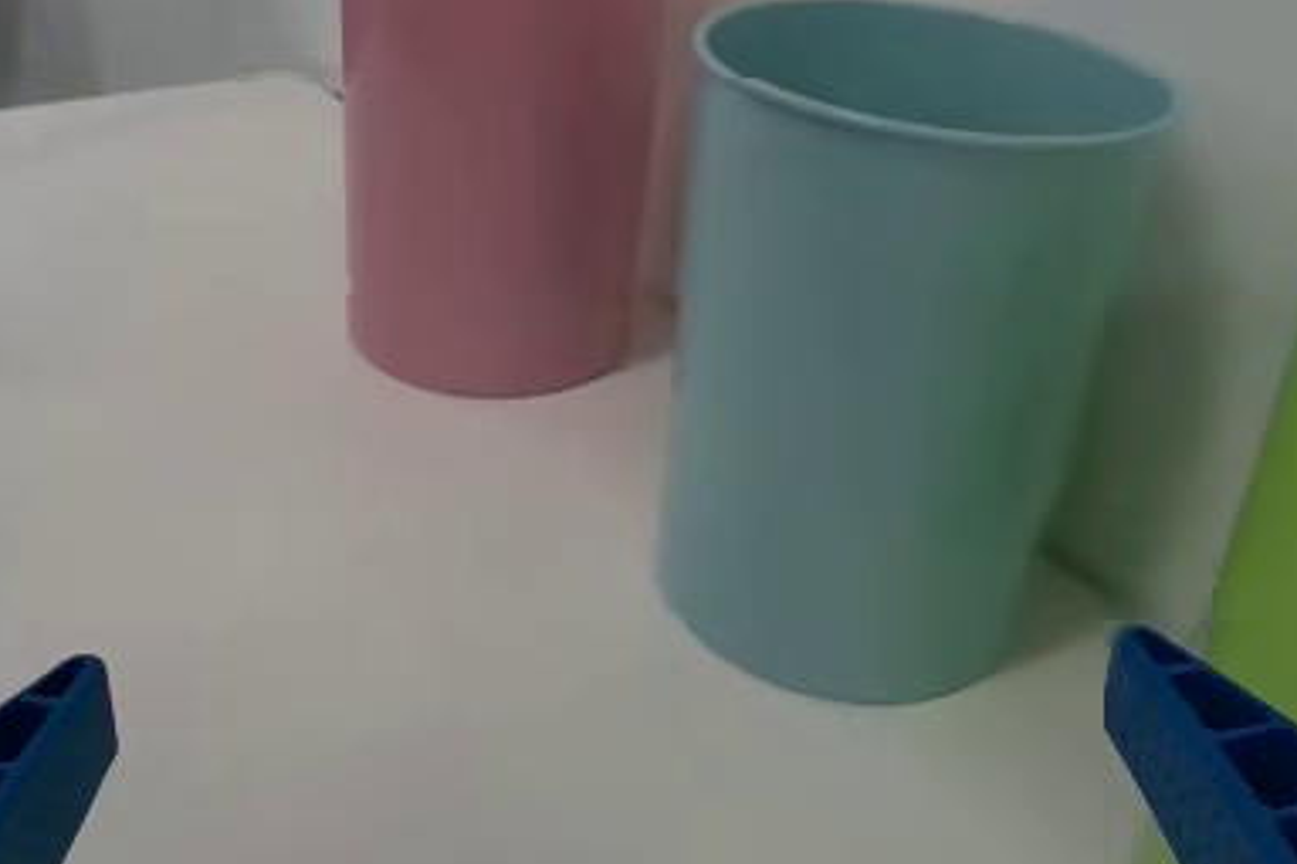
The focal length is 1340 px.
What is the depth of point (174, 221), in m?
0.825
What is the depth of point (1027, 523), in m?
0.479
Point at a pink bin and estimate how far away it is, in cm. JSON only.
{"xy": [499, 86], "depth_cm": 58.5}
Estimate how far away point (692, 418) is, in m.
0.491
